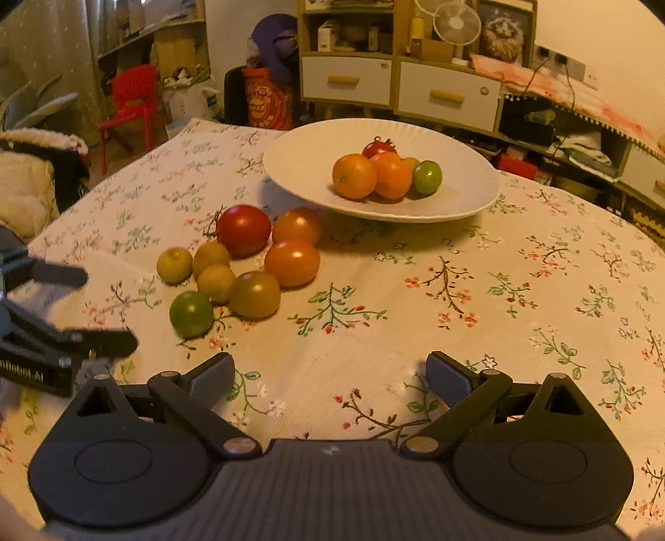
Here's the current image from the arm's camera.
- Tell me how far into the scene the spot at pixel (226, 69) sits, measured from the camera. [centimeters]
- Approximately 136.5 cm
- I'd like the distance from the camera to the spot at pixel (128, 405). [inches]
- Approximately 2.4 in
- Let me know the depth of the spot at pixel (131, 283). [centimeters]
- Approximately 20.5 cm
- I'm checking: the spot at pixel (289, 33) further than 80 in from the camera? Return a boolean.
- False
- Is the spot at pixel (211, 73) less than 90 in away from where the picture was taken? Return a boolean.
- True
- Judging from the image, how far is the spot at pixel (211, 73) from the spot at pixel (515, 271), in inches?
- Approximately 73.2 in
